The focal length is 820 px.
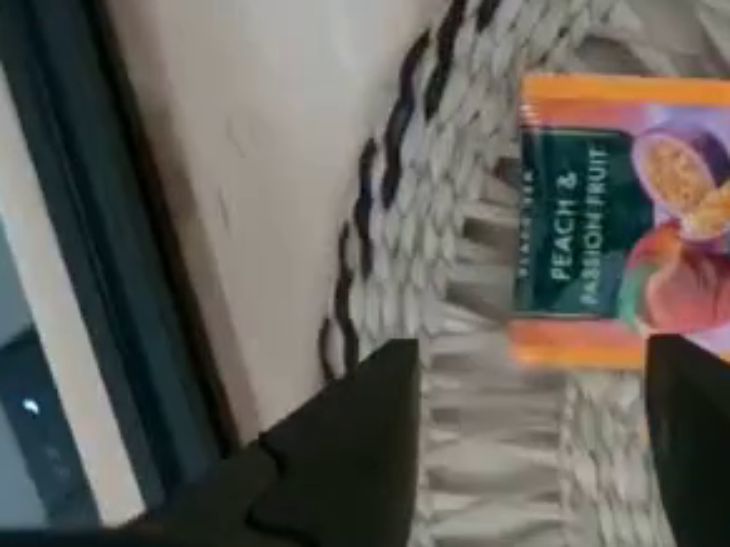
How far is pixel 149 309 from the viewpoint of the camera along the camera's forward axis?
0.21 m

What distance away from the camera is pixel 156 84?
0.667ft

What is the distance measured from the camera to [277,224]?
20.3 centimetres

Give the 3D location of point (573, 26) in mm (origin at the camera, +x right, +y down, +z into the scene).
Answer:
(47, -55, 175)

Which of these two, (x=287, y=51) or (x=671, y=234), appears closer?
(x=671, y=234)

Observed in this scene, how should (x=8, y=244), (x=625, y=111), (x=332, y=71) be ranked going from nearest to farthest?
(x=625, y=111) < (x=332, y=71) < (x=8, y=244)

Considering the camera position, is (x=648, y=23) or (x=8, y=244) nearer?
(x=648, y=23)

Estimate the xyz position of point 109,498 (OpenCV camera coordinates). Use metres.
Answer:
(-0.062, 0.055, 0.212)

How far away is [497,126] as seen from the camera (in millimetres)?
183

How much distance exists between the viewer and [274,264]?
204 mm

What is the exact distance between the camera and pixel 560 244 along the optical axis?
0.18 m

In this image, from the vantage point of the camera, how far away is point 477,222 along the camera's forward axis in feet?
0.62

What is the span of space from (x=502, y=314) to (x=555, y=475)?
0.139 ft

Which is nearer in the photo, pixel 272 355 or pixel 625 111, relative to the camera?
pixel 625 111

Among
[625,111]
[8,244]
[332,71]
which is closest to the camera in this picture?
[625,111]

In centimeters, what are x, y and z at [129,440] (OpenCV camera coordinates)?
(-5.7, 4.1, 20.9)

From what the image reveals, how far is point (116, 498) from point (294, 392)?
0.05 m

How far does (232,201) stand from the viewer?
0.672 feet

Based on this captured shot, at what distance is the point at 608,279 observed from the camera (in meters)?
0.18

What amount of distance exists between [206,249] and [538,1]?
0.10 metres

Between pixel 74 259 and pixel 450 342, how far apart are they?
0.09 meters

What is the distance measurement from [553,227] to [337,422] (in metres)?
0.11

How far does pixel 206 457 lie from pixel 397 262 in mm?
71
